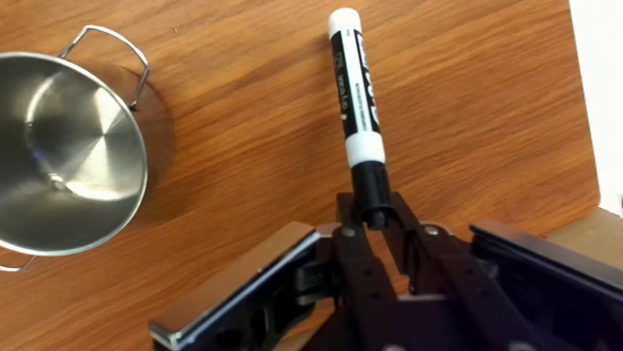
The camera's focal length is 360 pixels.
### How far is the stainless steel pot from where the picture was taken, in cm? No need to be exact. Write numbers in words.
Twenty-three centimetres

